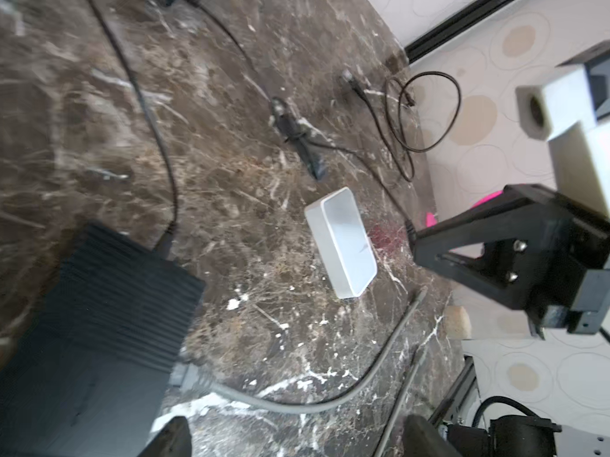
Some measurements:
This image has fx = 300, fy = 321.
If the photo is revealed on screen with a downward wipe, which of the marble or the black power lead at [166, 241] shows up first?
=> The marble
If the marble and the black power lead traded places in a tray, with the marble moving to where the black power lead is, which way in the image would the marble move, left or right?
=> Right
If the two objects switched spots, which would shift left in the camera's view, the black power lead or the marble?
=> The black power lead
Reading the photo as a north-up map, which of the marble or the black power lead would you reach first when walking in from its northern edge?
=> The marble
